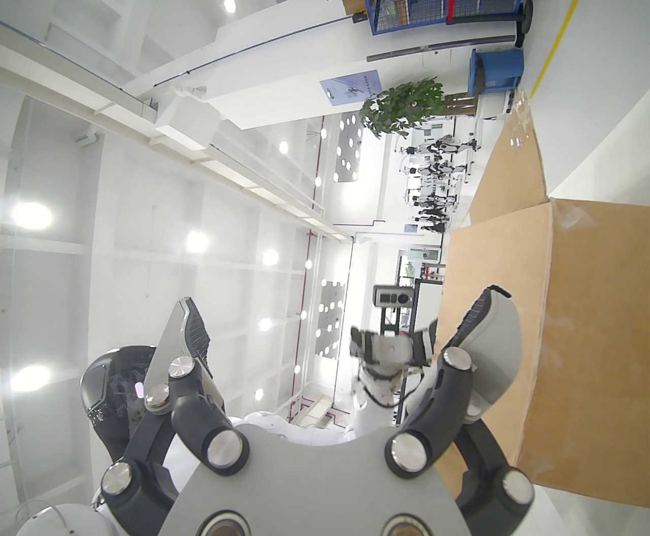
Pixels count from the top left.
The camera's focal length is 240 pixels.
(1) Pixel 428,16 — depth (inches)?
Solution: 102.8 inches
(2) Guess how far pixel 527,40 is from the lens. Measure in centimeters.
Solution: 229.5 centimeters
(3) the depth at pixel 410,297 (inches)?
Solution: 16.1 inches
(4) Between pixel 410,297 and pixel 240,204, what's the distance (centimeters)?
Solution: 670.6 centimeters
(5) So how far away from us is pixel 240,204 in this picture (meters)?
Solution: 6.478 meters
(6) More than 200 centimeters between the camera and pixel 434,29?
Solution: yep
